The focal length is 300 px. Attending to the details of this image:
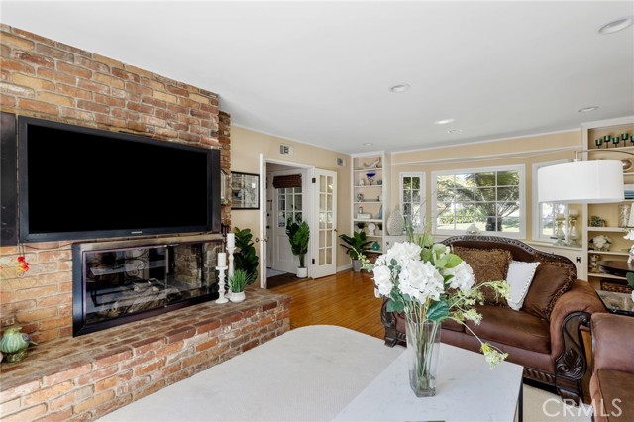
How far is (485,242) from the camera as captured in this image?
3053 millimetres

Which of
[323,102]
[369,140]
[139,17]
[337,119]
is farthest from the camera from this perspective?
[369,140]

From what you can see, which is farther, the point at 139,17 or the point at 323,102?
the point at 323,102

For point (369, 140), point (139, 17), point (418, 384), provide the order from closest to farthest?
1. point (418, 384)
2. point (139, 17)
3. point (369, 140)

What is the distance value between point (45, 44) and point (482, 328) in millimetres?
3774

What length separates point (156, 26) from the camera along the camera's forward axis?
1852 millimetres

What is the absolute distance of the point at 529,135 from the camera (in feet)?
14.9

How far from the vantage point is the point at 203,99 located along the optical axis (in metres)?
2.87

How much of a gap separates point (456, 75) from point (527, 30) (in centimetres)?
67

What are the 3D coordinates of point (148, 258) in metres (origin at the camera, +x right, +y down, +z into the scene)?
(-1.39, 0.39, 2.44)

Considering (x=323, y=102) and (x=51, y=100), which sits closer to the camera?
(x=51, y=100)

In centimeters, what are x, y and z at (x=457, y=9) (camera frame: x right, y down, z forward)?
(79, -114, 168)

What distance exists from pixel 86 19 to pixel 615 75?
13.2ft

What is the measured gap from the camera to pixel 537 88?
2.80 metres

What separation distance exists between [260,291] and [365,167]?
12.7 ft

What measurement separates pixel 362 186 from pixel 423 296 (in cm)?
513

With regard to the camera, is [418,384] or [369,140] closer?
[418,384]

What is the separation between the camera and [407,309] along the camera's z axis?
1305 mm

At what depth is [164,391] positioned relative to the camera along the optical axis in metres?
2.01

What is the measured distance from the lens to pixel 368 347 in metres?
2.72

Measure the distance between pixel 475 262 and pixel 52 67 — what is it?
146 inches

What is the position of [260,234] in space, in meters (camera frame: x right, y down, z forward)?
(-0.78, 0.32, 4.04)

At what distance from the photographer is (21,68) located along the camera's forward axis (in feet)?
6.22
